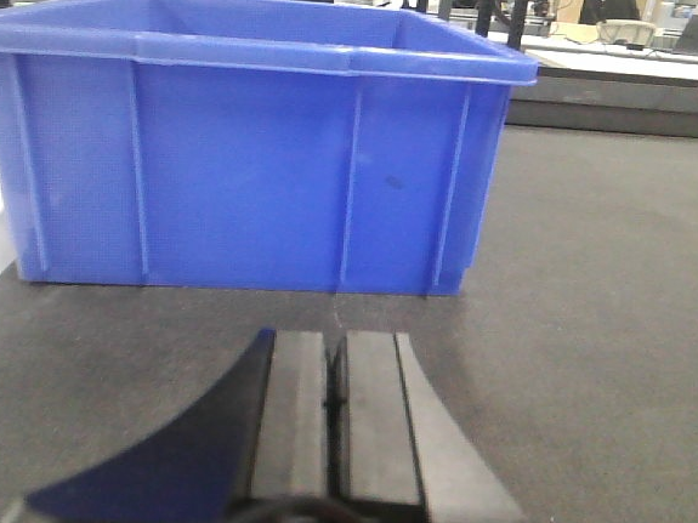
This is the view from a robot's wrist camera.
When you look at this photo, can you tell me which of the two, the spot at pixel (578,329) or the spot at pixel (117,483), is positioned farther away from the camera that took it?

spot at pixel (578,329)

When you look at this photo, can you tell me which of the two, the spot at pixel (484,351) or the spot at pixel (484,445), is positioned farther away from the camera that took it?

spot at pixel (484,351)

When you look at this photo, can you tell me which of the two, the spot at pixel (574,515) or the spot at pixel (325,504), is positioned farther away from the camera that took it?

spot at pixel (574,515)

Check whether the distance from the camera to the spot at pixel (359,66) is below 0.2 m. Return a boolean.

false

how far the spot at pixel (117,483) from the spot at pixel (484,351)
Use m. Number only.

0.336

